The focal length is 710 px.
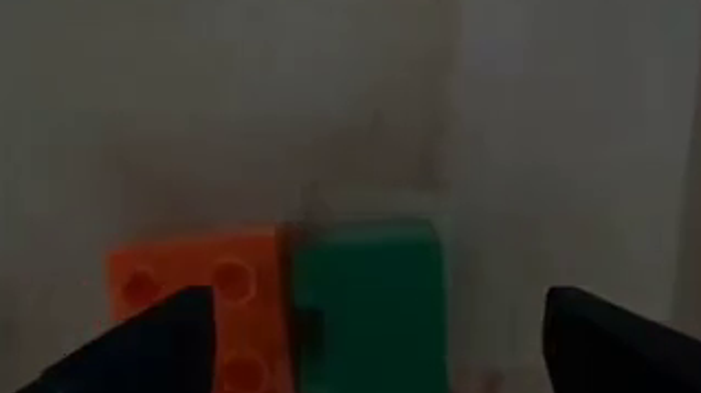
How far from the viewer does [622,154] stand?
136 millimetres

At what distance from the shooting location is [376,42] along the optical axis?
0.448 feet

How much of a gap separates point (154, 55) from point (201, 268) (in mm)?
46

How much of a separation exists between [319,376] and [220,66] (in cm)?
6.2

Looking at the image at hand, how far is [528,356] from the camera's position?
14.0cm

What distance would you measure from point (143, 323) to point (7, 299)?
0.231ft

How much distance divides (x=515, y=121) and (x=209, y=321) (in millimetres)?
70

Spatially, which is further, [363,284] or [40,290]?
[40,290]

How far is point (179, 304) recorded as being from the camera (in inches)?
3.83

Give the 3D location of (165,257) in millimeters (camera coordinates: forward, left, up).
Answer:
(121, 32, -11)

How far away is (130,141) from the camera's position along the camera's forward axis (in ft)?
0.459

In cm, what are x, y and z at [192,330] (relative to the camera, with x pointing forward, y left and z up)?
(9.1, 2.0, -1.7)

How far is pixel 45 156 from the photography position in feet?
0.463

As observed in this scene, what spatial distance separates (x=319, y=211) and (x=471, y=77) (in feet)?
0.127

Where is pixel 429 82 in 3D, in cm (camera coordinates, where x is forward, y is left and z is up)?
(13.7, -1.5, 2.2)

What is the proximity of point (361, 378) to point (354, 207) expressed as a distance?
39 mm

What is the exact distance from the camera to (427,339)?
0.358ft

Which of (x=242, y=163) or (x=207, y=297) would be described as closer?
(x=207, y=297)

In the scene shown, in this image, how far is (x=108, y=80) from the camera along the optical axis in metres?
0.139

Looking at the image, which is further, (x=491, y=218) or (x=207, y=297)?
(x=491, y=218)

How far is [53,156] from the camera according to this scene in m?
0.141
